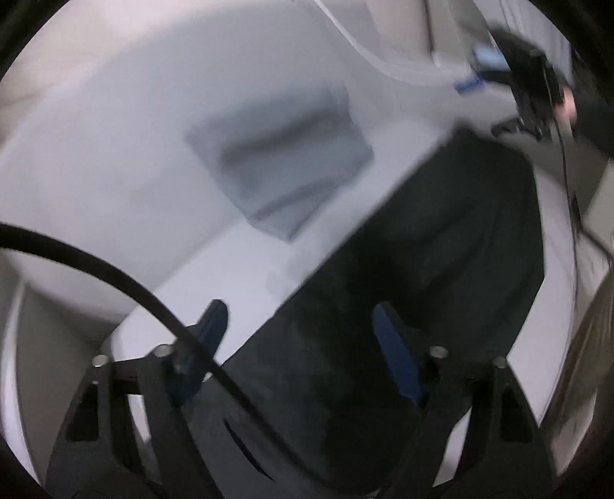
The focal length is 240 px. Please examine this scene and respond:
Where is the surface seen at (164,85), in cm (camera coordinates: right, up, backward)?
(-22.6, 26.6, -26.9)

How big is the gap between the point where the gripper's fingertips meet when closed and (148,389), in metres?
0.092

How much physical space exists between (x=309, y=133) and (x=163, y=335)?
0.478 meters

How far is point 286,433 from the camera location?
8.66 inches

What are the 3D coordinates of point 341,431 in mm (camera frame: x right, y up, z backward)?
(44, -210, -208)

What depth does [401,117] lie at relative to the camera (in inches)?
21.46

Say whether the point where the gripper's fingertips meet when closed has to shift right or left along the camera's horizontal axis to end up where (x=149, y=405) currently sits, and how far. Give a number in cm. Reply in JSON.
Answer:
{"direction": "left", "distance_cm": 4.5}

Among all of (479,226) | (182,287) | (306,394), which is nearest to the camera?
(306,394)

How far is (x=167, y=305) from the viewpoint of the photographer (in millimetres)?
435

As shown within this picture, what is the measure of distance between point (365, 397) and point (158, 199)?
45.6cm

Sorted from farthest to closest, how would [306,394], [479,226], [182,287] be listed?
[182,287]
[479,226]
[306,394]

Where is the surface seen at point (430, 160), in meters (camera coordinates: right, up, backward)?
(0.284, 0.194, -0.447)

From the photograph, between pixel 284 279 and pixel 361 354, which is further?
pixel 284 279

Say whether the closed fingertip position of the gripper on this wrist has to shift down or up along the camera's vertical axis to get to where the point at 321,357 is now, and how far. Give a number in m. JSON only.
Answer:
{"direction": "down", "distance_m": 0.100}

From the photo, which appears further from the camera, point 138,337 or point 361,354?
point 138,337

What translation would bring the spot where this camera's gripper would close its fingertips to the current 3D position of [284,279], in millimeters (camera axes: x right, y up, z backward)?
(-31, -17, -255)

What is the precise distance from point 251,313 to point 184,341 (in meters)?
0.304

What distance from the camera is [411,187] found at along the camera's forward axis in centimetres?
40.8

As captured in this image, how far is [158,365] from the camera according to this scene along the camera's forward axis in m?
0.063

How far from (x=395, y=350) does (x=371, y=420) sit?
19.8cm

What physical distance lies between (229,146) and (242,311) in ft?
0.889

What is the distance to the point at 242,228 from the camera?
493mm

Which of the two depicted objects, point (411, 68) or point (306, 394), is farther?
point (411, 68)

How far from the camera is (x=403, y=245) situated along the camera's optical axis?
0.331 meters

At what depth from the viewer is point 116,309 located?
42.8 cm

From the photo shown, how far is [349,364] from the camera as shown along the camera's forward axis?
0.835 ft

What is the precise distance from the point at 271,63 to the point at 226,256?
38.8 centimetres
